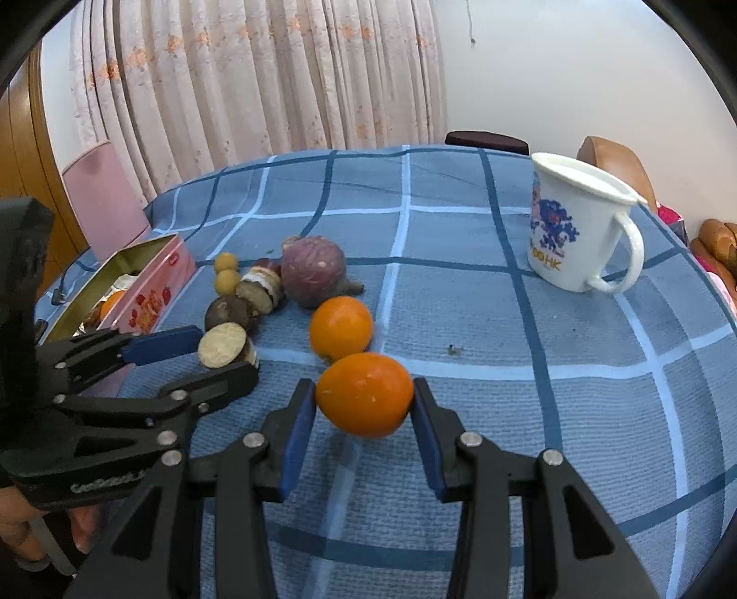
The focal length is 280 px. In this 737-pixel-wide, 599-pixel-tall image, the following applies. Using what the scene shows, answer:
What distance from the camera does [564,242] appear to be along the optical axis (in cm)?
16.4

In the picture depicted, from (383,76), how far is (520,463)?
6.893ft

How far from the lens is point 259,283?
19.0 cm

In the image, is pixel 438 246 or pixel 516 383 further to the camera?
pixel 438 246

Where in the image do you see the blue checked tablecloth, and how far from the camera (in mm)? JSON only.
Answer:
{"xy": [507, 323], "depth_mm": 173}

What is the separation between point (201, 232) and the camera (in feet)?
1.169

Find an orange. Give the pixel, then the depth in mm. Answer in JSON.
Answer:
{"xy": [365, 400], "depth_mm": 97}

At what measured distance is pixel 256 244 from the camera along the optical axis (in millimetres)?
289

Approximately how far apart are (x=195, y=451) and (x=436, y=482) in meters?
0.137

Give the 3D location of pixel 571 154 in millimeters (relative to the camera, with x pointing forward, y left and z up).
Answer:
(1475, -1670, 1274)

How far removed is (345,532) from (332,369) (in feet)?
0.245

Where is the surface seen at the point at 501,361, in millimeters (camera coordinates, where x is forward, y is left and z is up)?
(152, -85, -27)

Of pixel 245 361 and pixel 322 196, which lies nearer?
pixel 245 361

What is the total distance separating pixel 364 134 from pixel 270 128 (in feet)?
2.148

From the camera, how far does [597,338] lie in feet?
0.485

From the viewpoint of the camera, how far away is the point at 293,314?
204mm

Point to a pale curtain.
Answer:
[258, 79]

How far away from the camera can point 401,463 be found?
0.119 m

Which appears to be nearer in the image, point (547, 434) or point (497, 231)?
point (547, 434)

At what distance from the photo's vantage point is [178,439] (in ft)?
0.240

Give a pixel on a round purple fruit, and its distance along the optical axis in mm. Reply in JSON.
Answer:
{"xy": [313, 270], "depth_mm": 175}
